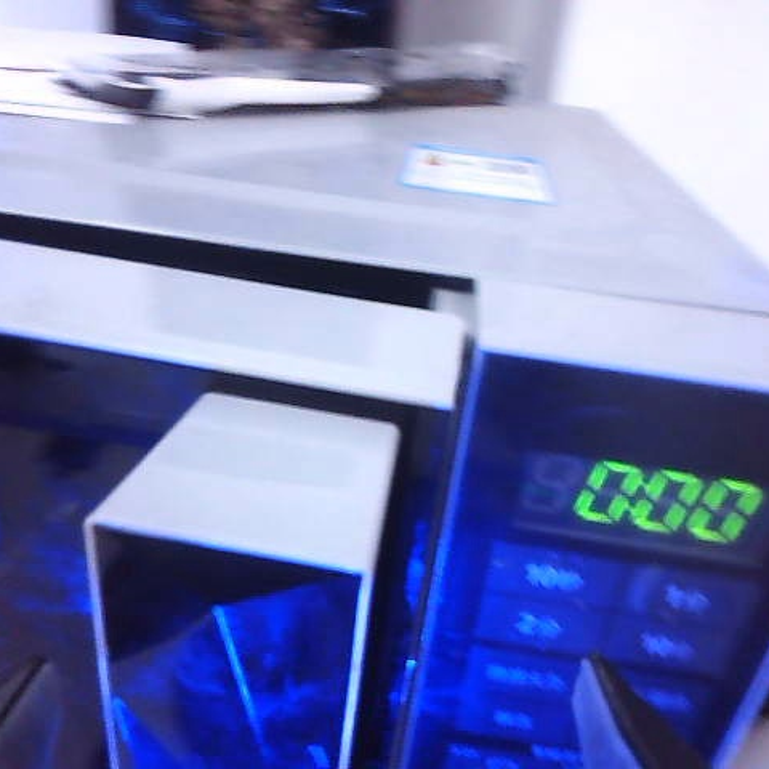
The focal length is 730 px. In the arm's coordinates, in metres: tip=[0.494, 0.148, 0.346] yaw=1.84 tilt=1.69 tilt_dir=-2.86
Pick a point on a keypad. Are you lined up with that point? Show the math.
Keypad: pixel (587, 640)
Going straight down, the gripper lands at: (319, 665)
Offset right in the image ≈ 0.055 m
Offset up in the image ≈ 0.054 m
Image right, in the arm's axes = (cos(yaw), sin(yaw)) = (cos(1.84), sin(1.84)) = (-0.266, 0.964)
Image up, in the arm's axes = (-sin(yaw), cos(yaw)) = (-0.964, -0.266)
Move = offset right · image right + offset up · image up = 0.055 · (-0.266, 0.964) + 0.054 · (-0.964, -0.266) = (-0.067, 0.039) m
Goal = tip + move = (0.494, 0.148) + (-0.067, 0.039) = (0.427, 0.187) m
Length of the move = √((-0.067)² + 0.039²) = 0.078 m
Lined up (within 0.02 m)? 0.078 ≥ 0.02, so no
